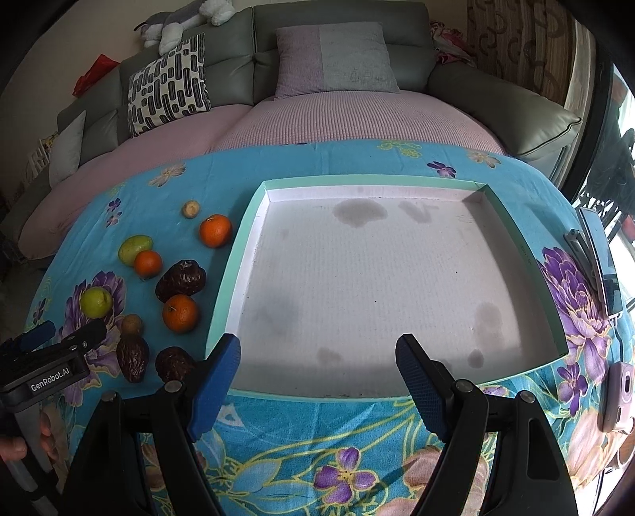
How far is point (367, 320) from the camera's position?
19.0 centimetres

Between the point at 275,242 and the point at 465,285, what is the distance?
7.67 inches

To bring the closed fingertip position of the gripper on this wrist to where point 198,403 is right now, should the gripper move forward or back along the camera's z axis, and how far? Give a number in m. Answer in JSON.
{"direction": "back", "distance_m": 0.064}

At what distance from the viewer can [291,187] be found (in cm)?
27.5

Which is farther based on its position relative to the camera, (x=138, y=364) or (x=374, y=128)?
(x=374, y=128)

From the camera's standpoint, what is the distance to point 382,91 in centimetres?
59.6

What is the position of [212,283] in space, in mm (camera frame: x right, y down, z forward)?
(-103, 11, 227)

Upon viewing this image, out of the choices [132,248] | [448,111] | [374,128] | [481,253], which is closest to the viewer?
[481,253]

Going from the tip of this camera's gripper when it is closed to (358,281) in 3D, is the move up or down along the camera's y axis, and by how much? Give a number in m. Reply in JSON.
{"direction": "up", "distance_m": 0.029}

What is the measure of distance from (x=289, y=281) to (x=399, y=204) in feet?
0.527

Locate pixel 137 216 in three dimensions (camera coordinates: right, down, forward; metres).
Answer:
(-0.299, -0.096, 0.320)

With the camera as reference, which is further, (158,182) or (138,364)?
(158,182)

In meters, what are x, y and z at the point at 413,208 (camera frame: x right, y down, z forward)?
(0.115, -0.076, 0.264)

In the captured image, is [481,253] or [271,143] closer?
[481,253]

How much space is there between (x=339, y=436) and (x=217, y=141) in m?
0.641

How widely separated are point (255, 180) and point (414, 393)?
13.09 inches

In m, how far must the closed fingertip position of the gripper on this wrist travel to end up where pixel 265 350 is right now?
0.071

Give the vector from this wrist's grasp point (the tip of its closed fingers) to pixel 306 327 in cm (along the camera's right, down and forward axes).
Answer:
(-0.9, 0.7, 6.2)

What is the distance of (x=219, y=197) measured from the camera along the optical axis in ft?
1.039

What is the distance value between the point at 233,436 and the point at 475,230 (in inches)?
12.30

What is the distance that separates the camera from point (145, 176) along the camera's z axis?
1.313 ft

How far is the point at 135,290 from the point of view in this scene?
0.229m

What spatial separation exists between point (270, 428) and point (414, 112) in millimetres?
658

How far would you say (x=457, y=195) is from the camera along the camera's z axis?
264mm

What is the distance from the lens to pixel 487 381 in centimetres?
14.5

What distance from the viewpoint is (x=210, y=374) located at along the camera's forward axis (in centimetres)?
7.9

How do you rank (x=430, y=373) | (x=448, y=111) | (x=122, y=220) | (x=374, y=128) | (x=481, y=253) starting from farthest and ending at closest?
1. (x=448, y=111)
2. (x=374, y=128)
3. (x=122, y=220)
4. (x=481, y=253)
5. (x=430, y=373)
